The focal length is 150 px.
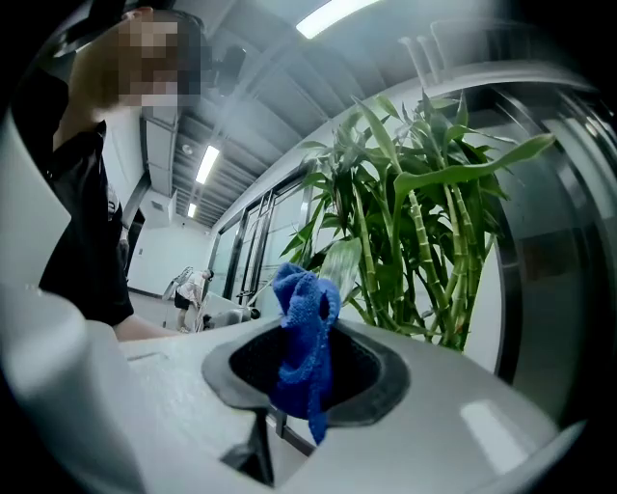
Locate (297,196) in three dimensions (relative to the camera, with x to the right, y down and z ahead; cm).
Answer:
(-14.0, -56.0, 156.0)

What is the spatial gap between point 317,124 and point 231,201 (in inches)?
120.09

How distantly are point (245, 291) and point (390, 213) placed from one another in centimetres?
167.6

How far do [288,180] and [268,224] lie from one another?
0.614 metres

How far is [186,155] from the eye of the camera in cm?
212.8

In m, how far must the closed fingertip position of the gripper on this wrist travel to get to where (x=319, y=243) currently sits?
0.932

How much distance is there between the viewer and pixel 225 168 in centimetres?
254.3

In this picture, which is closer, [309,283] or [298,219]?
[309,283]

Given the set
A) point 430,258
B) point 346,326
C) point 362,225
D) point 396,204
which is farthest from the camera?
point 362,225

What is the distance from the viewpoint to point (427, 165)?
0.768ft

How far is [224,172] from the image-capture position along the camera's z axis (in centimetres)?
264.3

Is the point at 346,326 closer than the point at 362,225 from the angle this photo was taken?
Yes

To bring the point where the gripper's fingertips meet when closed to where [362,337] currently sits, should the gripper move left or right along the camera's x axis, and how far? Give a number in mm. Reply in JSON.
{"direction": "right", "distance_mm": 36}

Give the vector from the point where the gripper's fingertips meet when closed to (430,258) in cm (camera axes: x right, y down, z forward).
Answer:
(18.1, -3.7, 6.9)

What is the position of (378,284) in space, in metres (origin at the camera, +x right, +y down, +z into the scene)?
(0.117, 0.064, 0.233)

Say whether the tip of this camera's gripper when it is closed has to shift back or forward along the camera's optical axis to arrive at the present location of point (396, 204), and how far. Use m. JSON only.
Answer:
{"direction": "forward", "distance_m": 0.101}

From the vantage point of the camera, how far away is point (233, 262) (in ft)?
7.398

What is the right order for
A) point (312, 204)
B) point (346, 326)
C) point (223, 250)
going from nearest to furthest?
point (346, 326)
point (312, 204)
point (223, 250)

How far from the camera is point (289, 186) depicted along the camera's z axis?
174.8 centimetres

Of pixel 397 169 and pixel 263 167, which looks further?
pixel 263 167

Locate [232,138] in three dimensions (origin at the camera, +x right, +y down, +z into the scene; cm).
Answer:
(-127.2, -178.7, 190.6)

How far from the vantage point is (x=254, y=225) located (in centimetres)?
212.7

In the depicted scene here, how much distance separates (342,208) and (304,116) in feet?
7.075

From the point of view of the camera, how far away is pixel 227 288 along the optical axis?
211.5 cm

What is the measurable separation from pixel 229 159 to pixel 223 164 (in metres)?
0.222

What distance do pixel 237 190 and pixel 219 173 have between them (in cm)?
63.4

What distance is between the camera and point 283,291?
0.098 meters
